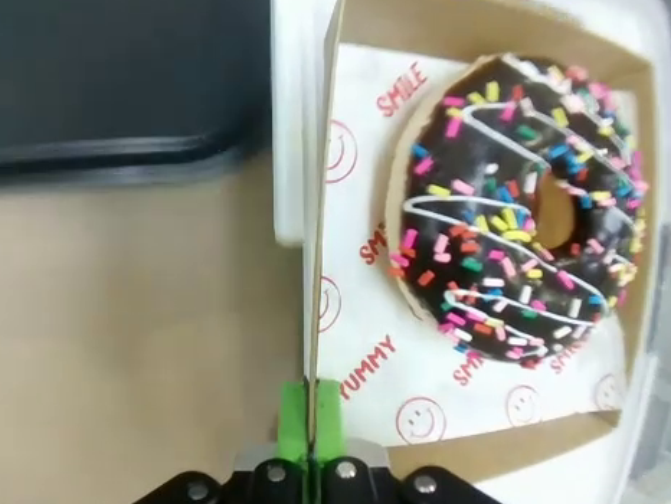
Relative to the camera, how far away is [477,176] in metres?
0.119

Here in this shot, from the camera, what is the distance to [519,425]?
6.72 inches

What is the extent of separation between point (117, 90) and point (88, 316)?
10.2 centimetres

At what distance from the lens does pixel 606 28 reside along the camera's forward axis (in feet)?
0.998

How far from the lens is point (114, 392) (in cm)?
22.2

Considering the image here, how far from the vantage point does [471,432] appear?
16.6cm

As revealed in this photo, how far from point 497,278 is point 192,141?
0.496 feet

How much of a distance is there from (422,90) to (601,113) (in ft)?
0.167

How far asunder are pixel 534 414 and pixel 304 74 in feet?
0.530

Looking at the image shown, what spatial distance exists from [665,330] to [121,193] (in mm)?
395

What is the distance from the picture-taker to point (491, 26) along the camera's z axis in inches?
4.93

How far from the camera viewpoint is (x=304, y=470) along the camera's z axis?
0.103m

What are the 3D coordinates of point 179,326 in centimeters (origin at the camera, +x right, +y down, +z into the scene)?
(-7.2, 3.4, 23.0)

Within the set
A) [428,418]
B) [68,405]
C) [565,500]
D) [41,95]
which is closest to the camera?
[428,418]

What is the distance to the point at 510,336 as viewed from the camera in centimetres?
13.1

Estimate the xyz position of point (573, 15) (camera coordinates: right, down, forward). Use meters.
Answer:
(0.158, -0.152, 0.289)

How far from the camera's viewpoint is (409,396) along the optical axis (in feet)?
0.519

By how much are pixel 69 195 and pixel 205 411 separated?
121 mm

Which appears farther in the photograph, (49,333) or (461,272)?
(49,333)

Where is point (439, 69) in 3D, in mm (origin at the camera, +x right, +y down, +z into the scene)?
(31, -53, 143)

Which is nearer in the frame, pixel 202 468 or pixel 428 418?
pixel 428 418

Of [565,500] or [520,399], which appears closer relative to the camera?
[520,399]

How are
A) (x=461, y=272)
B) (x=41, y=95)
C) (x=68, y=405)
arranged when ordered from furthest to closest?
(x=68, y=405)
(x=41, y=95)
(x=461, y=272)
